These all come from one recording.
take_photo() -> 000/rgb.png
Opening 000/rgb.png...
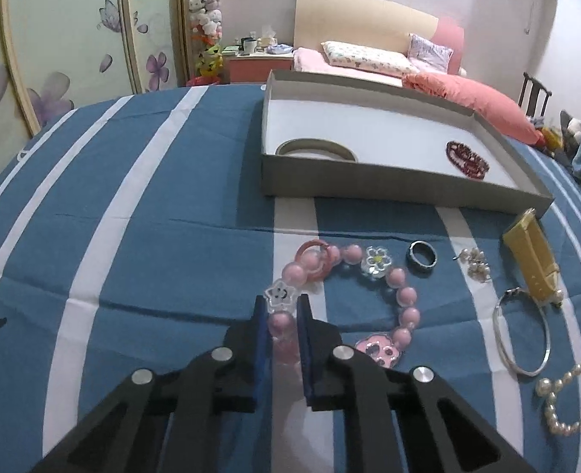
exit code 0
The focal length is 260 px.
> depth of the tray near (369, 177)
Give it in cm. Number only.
16.8
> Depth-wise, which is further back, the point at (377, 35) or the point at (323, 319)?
point at (377, 35)
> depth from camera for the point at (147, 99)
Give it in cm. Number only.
30.5
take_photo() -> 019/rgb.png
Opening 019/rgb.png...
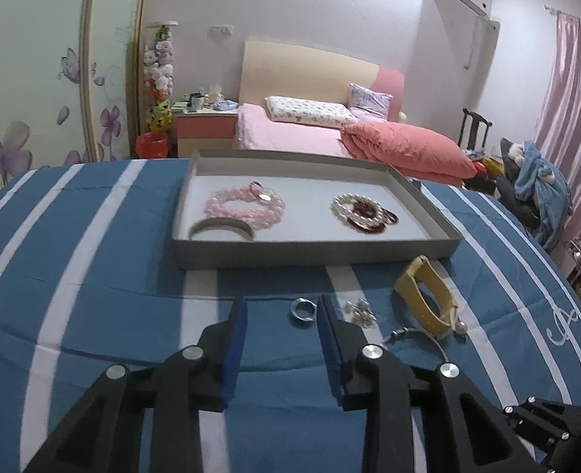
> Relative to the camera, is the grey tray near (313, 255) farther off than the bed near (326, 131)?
no
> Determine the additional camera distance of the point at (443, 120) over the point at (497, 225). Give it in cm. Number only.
194.8
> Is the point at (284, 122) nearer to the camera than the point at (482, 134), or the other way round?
point at (284, 122)
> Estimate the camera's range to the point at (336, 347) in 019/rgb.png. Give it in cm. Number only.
8.0
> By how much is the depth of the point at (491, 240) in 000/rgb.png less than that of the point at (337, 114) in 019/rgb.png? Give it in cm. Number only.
159.4
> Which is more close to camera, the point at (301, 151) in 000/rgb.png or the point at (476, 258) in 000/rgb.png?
point at (476, 258) in 000/rgb.png
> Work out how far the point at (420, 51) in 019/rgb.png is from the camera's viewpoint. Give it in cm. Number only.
185.8
